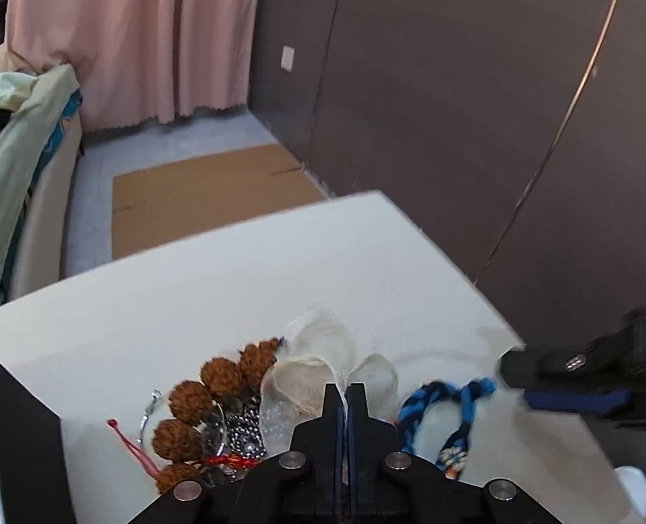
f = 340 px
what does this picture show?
a black gripper is over a white table with a sheer white pouch, a string of bumpy brown beads and a braided blue cord, in a room with a pink curtain and a dark wall.
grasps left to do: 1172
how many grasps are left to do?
there are 1172 grasps left to do.
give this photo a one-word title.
trinkets
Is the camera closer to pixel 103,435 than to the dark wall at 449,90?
yes
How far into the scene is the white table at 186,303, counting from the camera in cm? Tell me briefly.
Looking through the camera, the white table at 186,303 is about 18.9 cm away.
